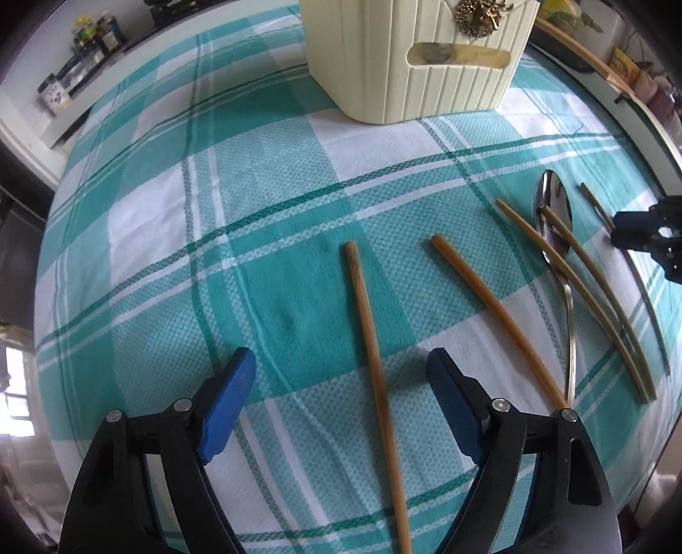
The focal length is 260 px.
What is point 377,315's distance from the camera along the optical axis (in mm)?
123

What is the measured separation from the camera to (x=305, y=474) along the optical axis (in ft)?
0.332

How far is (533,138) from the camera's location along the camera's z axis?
0.159 m

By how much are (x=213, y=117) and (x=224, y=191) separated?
3.86 inches

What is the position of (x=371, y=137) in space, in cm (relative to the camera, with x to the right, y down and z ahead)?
(2.2, -9.8, 15.8)

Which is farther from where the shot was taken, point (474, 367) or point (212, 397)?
point (474, 367)

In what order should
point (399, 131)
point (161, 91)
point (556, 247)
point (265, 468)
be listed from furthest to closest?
point (161, 91)
point (399, 131)
point (556, 247)
point (265, 468)

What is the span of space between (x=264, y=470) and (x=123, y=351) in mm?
114

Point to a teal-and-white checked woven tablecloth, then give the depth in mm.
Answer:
[264, 222], 141 mm

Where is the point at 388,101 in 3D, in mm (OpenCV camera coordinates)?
(32, -119, 142)

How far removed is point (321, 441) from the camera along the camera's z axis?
106mm

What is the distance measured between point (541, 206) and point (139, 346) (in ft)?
0.859

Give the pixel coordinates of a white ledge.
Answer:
(64, 111)

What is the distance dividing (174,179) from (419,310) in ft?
0.623

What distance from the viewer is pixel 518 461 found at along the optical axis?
0.147 feet

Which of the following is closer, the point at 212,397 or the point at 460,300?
the point at 212,397

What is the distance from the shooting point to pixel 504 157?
151mm

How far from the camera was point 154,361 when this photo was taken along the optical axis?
120mm

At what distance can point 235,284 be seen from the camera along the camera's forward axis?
131 millimetres
